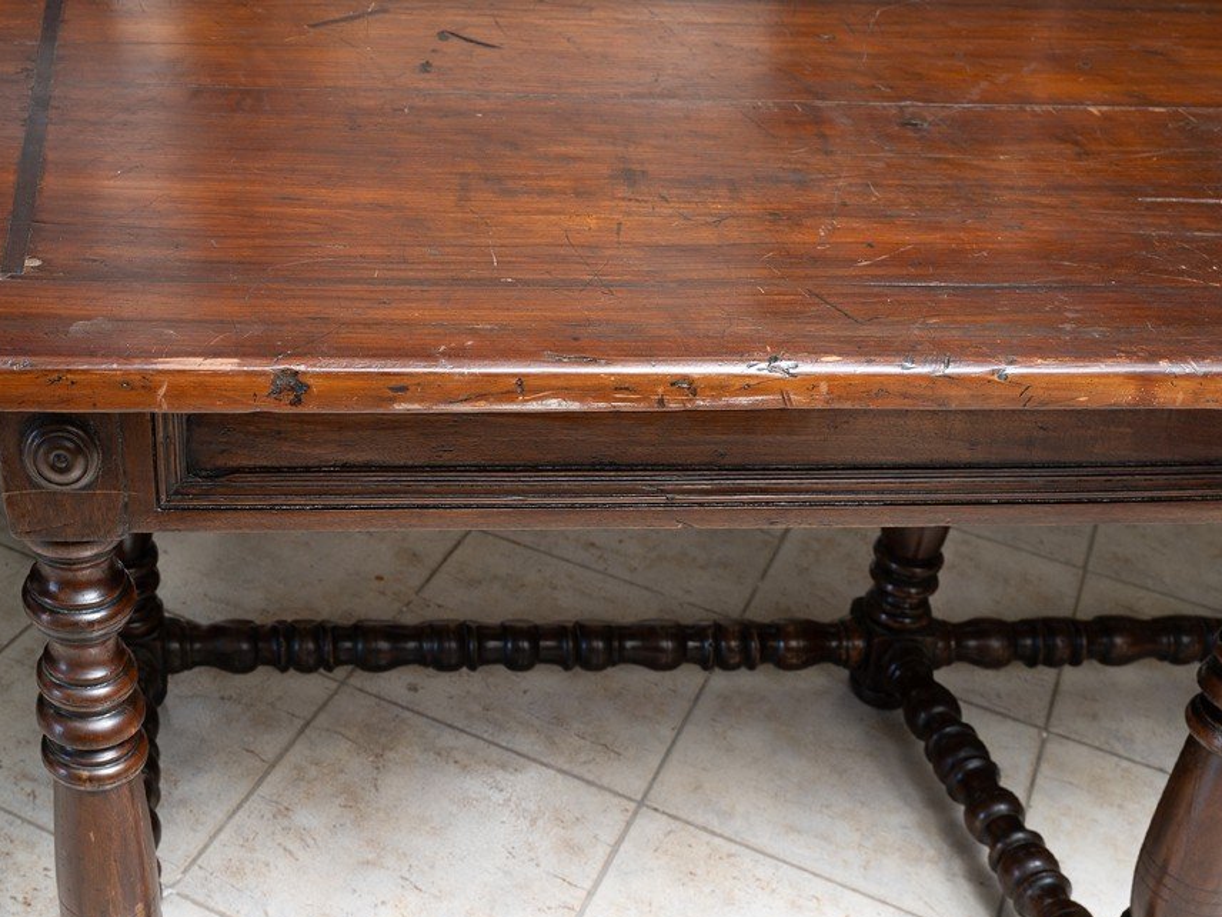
<question>Guess how far the beige floor tile at (414, 859) is from the lens.</question>
<answer>2.04m</answer>
<question>Guess how far the drawer front at (717, 470) is from the lens.</question>
<answer>1.56m</answer>
<question>Guess how far the turned table leg at (1214, 817) is from the lens.</question>
<answer>1.73m</answer>
